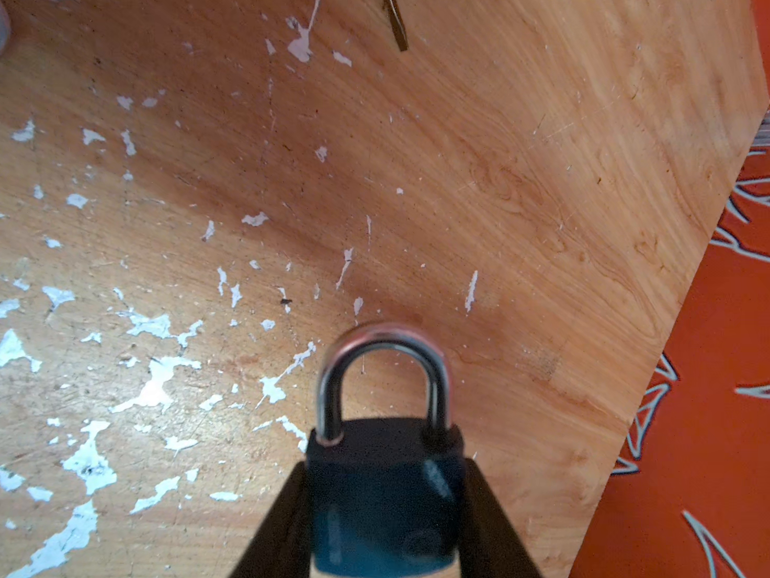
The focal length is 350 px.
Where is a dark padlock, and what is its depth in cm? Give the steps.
Position in the image: (385, 467)
Edges: (306, 453), (462, 453)
Size in the image = 462 - 306 = 156 px
Physical size ≈ 3.6 cm
Depth = focal length × physical size / size in the image = 350 × 3.6 / 156 = 8.1 cm
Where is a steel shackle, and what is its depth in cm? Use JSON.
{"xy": [374, 336], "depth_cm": 7.8}
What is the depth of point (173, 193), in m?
0.148
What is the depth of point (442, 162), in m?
0.216
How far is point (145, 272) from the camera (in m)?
0.149
